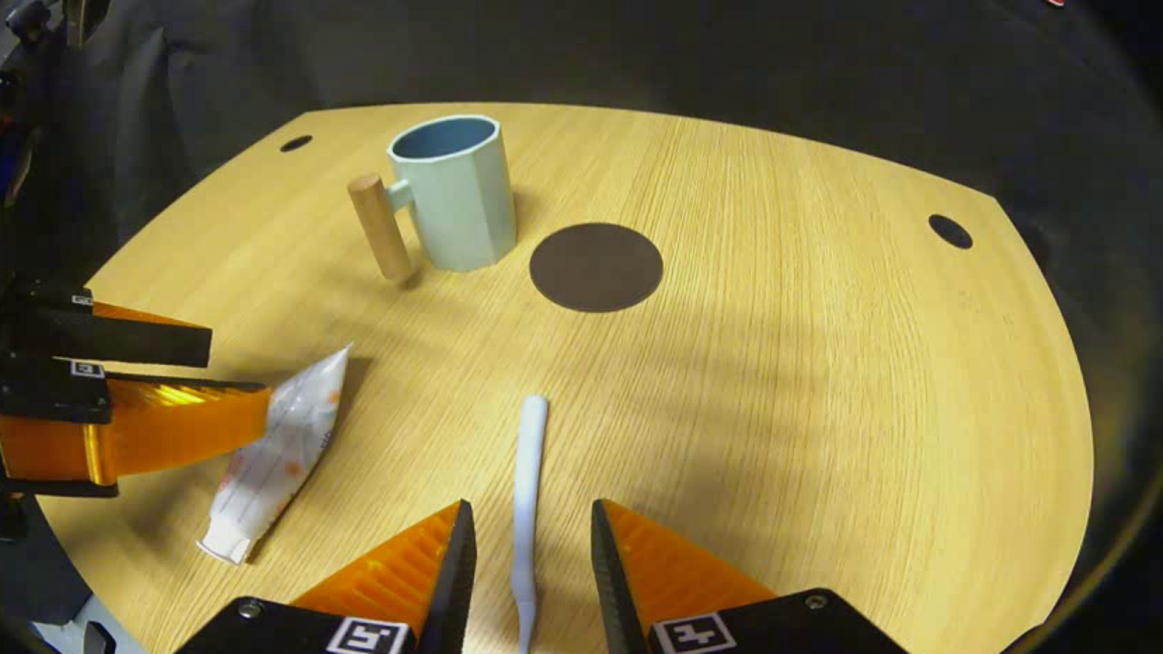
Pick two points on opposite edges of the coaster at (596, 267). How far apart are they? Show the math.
Actual size ~ 8.7 cm
Opposite edges: (529, 268), (662, 268)
Size in pixels = 662 - 529 = 133 px
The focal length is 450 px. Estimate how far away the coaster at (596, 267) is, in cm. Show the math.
Distance = focal length * actual size / size in pixels = 450 * 8.7 / 133 = 29.4 cm
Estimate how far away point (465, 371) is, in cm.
24.3
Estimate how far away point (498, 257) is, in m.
0.301
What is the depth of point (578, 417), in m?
0.216
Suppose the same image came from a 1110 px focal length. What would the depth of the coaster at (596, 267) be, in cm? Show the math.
Distance = focal length * actual size / size in pixels = 1110 * 8.7 / 133 = 72.6 cm
